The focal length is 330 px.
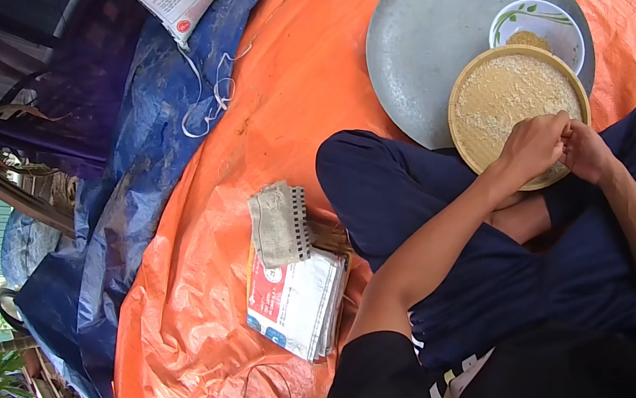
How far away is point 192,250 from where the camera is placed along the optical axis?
0.887 m

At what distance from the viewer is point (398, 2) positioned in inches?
24.09

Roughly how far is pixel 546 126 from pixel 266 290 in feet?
2.134

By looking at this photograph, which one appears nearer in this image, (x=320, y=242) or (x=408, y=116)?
(x=408, y=116)

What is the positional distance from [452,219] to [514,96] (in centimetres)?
30.0

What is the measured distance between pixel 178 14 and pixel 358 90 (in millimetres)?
653

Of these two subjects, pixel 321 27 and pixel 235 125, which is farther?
pixel 235 125

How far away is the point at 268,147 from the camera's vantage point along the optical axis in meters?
0.777

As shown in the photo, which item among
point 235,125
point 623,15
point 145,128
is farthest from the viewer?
point 145,128

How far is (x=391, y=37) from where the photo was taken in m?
0.633

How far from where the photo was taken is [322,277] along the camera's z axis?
649 mm

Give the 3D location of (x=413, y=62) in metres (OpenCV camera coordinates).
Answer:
(0.201, -0.297, 0.640)

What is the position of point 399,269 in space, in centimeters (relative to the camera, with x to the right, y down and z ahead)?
(9.9, 9.0, 39.2)

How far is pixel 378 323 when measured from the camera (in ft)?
1.114

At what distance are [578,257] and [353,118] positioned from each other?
52.6 cm

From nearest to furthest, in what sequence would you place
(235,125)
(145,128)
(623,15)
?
(623,15), (235,125), (145,128)

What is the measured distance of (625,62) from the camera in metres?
0.408

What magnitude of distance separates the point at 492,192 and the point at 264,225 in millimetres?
492

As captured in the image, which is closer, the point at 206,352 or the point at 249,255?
the point at 249,255

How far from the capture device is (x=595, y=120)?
47.7cm

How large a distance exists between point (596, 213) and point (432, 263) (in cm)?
28.5

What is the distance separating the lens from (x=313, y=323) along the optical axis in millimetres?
665

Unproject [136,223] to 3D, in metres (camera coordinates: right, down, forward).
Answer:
(-0.595, 0.092, 0.936)
